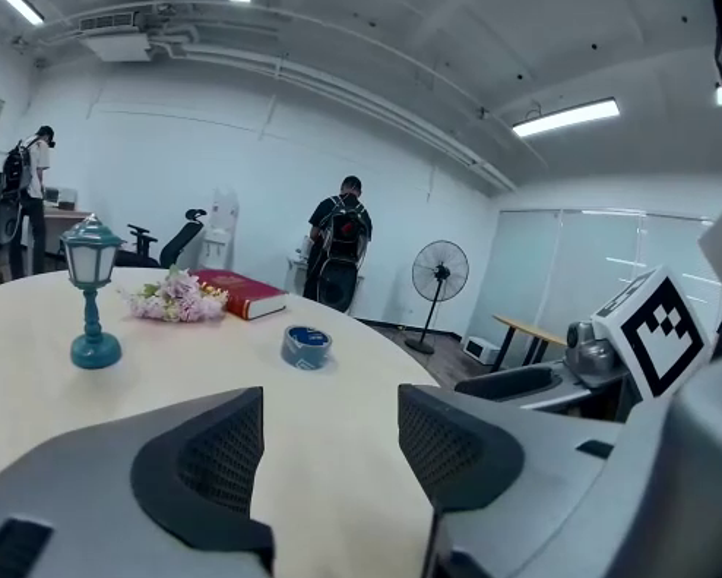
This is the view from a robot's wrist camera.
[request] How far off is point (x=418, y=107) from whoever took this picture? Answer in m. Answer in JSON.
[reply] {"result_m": 2.595}
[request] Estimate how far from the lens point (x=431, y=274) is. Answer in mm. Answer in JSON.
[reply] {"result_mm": 3015}
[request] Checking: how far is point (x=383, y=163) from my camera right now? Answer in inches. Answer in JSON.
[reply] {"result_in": 116.0}
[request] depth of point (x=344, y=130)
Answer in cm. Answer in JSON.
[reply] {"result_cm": 264.5}
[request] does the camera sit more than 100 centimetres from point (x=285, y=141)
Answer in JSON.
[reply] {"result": true}
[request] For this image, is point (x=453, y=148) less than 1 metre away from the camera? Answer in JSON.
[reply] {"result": false}
